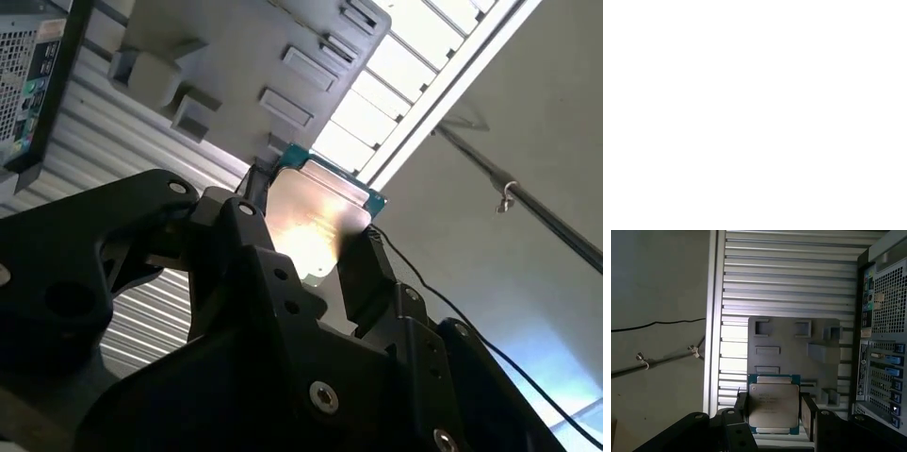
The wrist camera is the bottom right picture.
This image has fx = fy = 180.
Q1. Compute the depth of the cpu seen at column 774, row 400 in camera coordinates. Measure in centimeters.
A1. I'd say 16 cm.

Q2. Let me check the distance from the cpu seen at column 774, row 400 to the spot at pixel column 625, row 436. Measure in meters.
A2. Around 1.67 m.

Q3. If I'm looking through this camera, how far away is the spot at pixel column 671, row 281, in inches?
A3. Estimated at 50 in.

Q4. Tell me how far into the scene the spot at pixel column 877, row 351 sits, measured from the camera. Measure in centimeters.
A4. Approximately 38 cm.

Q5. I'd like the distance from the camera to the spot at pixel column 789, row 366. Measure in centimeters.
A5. That's 44 cm.

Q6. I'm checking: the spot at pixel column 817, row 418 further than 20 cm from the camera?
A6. nope

